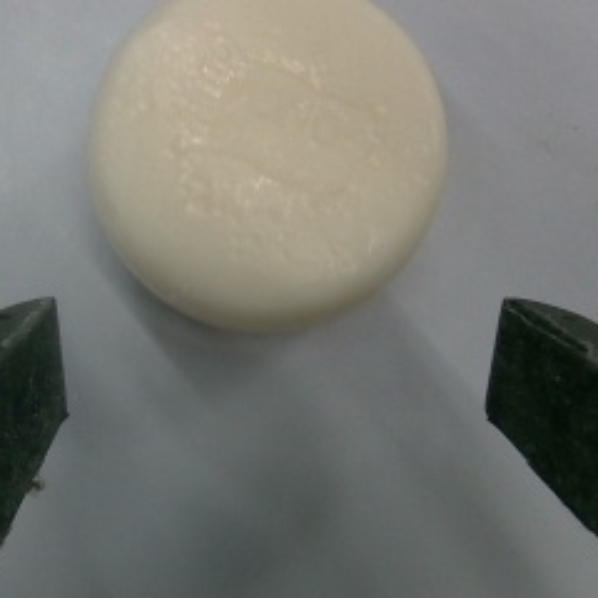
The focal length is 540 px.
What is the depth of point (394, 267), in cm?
9.3
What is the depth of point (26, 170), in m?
0.12
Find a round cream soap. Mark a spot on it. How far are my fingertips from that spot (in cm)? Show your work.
Where the fingertips would meet: pixel (276, 330), depth ≈ 11.2 cm
Round cream soap: pixel (267, 130), depth ≈ 9.1 cm
Forward = object depth - fingertip depth = 9.1 - 11.2 = -2.1 cm
Right of the fingertips ≈ -0.3 cm
Down from the fingertips ≈ -3.5 cm
Straight-line distance = sqrt(forward^2 + right^2 + down^2) = sqrt((-2.1)^2 + (-0.3)^2 + (-3.5)^2) = 4.1 cm
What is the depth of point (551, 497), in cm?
11.9
